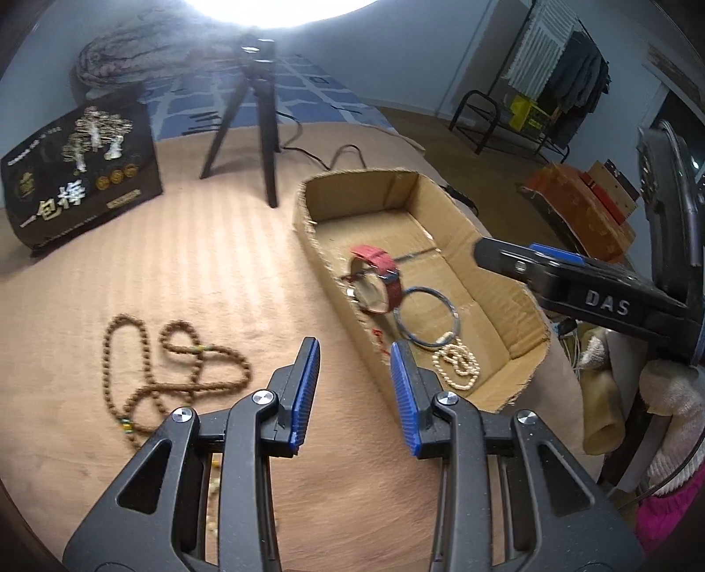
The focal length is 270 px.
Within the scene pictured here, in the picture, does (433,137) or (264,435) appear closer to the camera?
(264,435)

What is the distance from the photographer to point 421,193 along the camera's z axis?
1.079 ft

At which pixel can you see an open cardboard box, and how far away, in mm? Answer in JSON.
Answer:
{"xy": [524, 303], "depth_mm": 243}

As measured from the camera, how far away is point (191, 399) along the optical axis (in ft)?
0.55

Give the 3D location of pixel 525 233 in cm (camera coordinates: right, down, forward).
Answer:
(82.0, -21.0, 110.0)

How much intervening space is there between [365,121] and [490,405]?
60.7 centimetres

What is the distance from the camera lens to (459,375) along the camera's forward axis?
233 millimetres

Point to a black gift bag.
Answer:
(79, 185)

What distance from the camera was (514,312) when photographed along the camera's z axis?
10.01 inches

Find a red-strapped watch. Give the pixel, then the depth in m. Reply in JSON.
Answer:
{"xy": [383, 276], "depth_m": 0.212}

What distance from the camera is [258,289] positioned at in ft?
0.80

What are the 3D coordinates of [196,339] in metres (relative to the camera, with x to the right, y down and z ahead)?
(-0.131, 0.052, 0.196)

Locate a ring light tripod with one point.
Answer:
[264,122]

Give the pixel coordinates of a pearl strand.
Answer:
(458, 365)

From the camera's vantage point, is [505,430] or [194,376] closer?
[505,430]

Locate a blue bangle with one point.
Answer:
[425, 315]

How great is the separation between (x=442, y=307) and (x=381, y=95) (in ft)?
5.87

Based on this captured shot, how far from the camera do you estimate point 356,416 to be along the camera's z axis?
198mm

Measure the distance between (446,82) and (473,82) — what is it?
0.902 ft

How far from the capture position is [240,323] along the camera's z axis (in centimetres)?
21.9

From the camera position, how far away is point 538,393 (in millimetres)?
251

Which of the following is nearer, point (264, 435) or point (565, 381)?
point (264, 435)

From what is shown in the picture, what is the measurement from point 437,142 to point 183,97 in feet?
4.54
